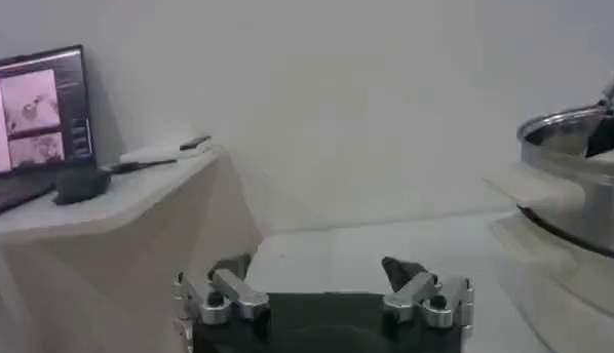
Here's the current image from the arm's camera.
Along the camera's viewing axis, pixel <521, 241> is 32.5cm out.
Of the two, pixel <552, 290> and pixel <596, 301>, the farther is pixel <552, 290>.
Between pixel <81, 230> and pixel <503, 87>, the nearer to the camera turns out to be pixel <81, 230>.
